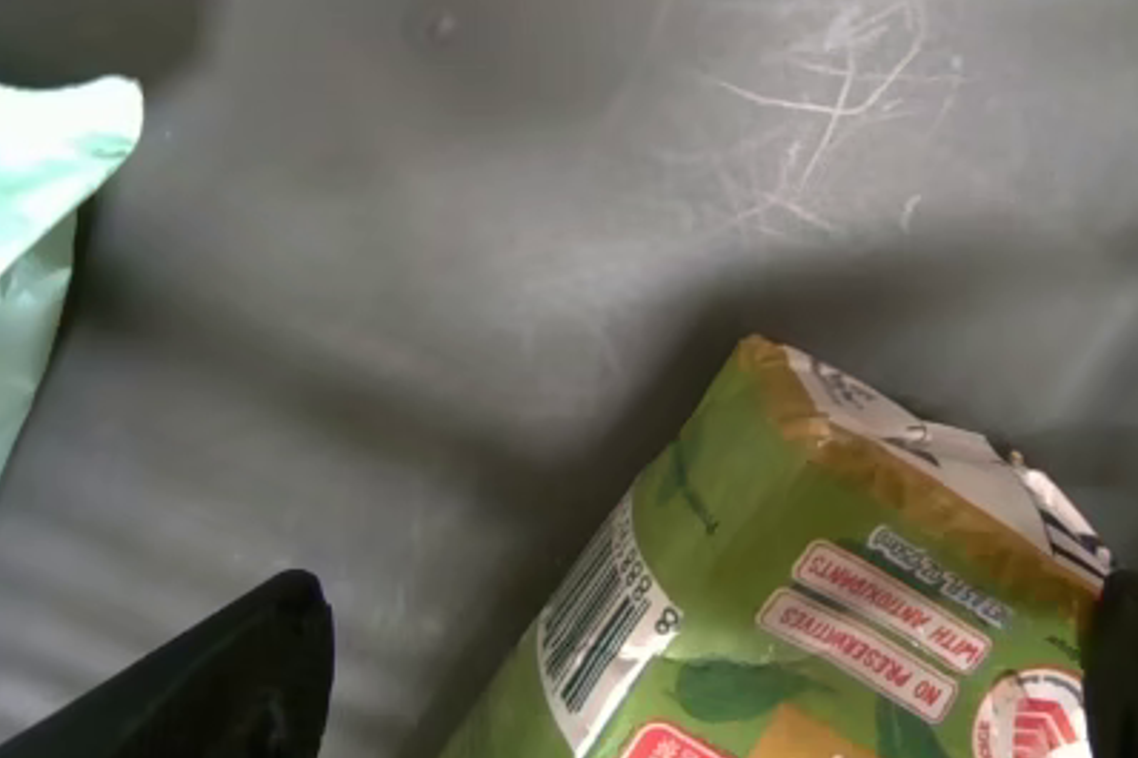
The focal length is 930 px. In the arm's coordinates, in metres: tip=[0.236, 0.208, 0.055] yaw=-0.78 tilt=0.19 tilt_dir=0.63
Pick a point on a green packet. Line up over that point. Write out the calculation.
Green packet: pixel (802, 639)
Spot straight below the gripper: (685, 623)
Offset right in the image ~ 0.011 m
Offset up in the image ~ 0.005 m
Image right, in the arm's axes = (cos(yaw), sin(yaw)) = (cos(-0.78), sin(-0.78)) = (0.711, -0.703)
Image up, in the arm's axes = (-sin(yaw), cos(yaw)) = (0.703, 0.711)
Move = offset right * image right + offset up * image up = 0.011 * (0.711, -0.703) + 0.005 * (0.703, 0.711) = (0.011, -0.004) m
Target = tip + move = (0.236, 0.208) + (0.011, -0.004) = (0.247, 0.204) m
Length of the move = sqrt(0.011**2 + (-0.004)**2) = 0.012 m
Lined up already (within 0.02 m)? 0.012 < 0.02, so yes
